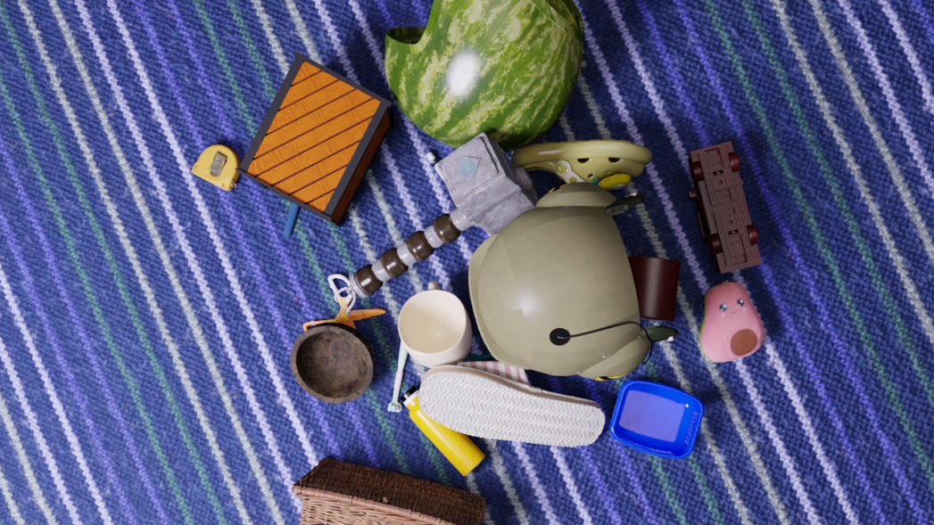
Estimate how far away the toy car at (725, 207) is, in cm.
112.0
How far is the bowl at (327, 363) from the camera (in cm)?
117.4
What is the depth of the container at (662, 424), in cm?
113.2
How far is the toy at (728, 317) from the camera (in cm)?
112.5
